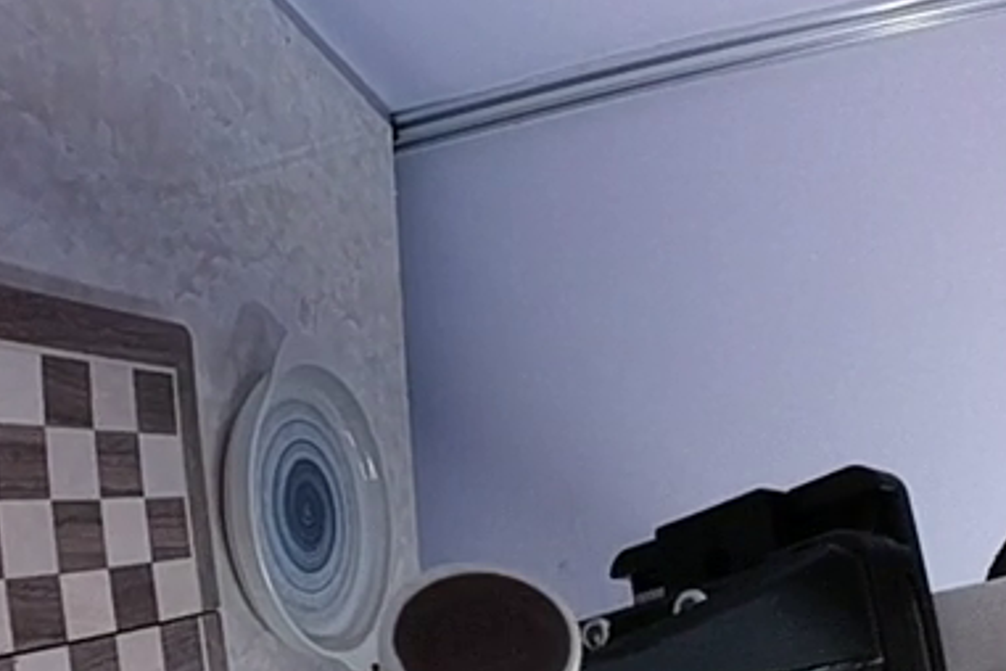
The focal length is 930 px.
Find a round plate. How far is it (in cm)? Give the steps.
Pixel: (304, 482)
Endpoints: (307, 365), (307, 648)
Size in the image = 648 - 365 = 283 px
True size ≈ 17.9 cm
Depth = focal length · true size / size in the image = 930 · 17.9 / 283 = 58.8 cm
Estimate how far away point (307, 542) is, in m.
0.560
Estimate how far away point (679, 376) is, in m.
0.791
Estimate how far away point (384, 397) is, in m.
0.745
